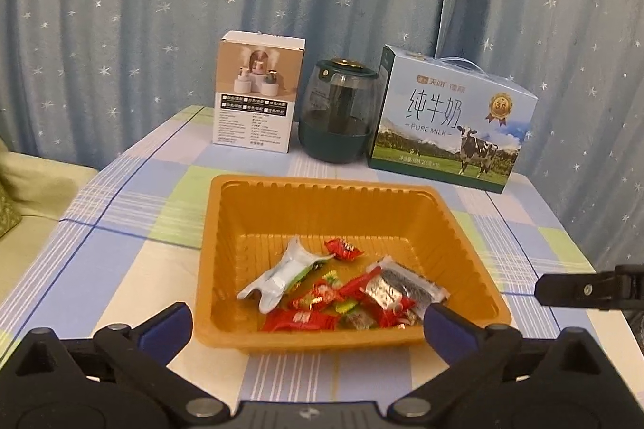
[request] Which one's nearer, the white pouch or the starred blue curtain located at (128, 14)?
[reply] Comparing the white pouch with the starred blue curtain, the nearer to the camera is the white pouch.
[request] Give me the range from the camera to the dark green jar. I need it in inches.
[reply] The estimated depth of the dark green jar from the camera is 21.5 in.
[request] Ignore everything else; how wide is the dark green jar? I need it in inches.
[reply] The dark green jar is roughly 4.6 in across.
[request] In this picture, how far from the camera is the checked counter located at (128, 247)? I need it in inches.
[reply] The checked counter is at a depth of 14.3 in.
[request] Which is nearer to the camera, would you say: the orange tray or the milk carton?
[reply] Measured from the camera, the closer of the orange tray and the milk carton is the orange tray.
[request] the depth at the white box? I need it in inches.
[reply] The distance between the lens and the white box is 21.3 in.
